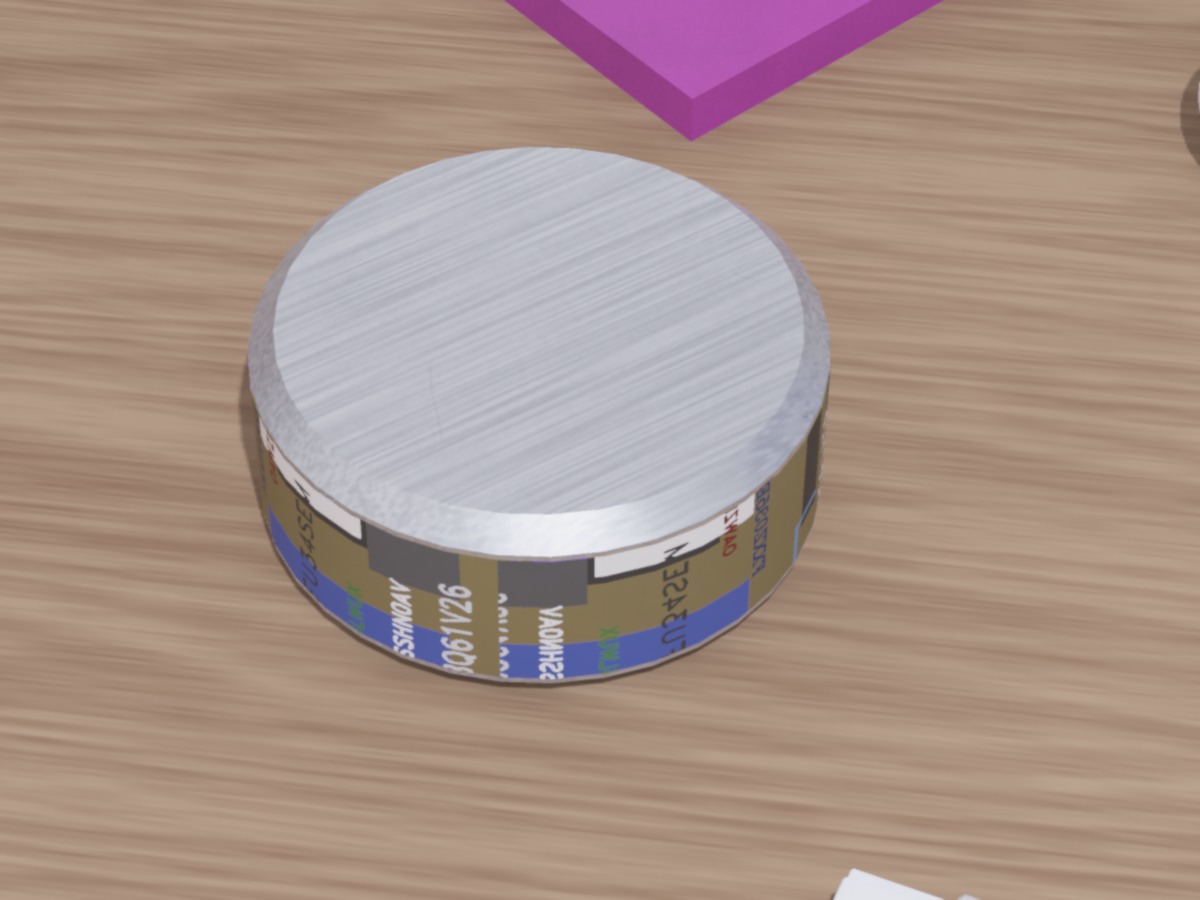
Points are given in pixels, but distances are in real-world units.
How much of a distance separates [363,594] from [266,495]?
2.6 cm

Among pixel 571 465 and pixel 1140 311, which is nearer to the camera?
pixel 571 465

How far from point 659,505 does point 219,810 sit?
75 millimetres

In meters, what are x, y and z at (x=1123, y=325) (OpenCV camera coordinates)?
(0.084, -0.020, 0.516)

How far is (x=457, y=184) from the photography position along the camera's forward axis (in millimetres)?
486

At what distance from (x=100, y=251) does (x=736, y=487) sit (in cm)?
13.5

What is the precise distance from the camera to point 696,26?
55.4 centimetres

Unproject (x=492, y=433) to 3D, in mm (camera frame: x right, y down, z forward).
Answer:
(-15, -2, 450)

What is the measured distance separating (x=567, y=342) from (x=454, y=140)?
95 mm

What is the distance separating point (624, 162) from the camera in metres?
0.490

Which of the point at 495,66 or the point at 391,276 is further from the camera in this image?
the point at 495,66

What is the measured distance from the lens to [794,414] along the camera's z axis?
0.455m

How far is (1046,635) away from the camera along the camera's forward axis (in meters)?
0.470

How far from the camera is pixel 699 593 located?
1.491ft

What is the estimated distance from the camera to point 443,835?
0.445m

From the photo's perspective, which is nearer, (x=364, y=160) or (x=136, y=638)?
(x=136, y=638)

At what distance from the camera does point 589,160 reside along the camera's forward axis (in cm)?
49.0
